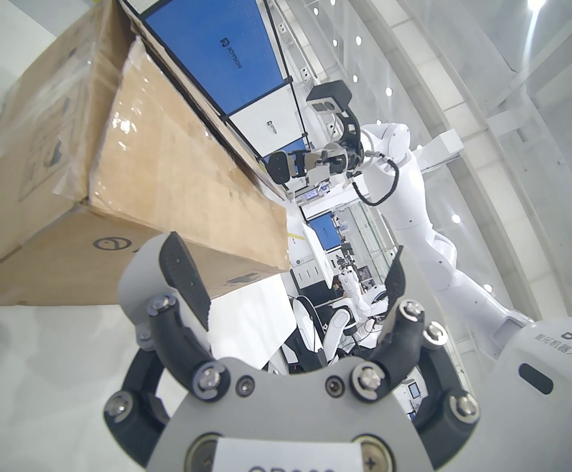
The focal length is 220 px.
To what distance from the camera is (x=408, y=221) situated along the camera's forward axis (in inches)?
18.15

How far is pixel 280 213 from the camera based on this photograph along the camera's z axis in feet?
1.30

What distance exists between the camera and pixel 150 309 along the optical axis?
0.07 meters

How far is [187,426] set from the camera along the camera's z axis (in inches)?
1.97

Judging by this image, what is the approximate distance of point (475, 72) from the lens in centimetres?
405.1

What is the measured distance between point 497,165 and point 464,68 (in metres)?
2.24

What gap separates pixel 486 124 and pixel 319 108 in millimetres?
6286

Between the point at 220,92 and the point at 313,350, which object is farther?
the point at 220,92

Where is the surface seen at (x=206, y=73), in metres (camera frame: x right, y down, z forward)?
(-0.960, -1.823, 2.302)

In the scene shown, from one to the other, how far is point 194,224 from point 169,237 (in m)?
0.07

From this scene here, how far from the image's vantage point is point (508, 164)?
4.38 metres

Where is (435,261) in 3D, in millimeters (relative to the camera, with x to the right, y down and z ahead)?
(326, 59, 481)

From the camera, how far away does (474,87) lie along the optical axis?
427.5 centimetres

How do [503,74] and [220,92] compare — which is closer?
[220,92]

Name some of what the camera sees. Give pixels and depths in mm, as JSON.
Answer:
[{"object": "box", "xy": [179, 179], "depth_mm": 153}]

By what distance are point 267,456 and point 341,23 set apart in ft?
25.64

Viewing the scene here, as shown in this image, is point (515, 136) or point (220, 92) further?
point (515, 136)

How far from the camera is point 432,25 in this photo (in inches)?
163.22
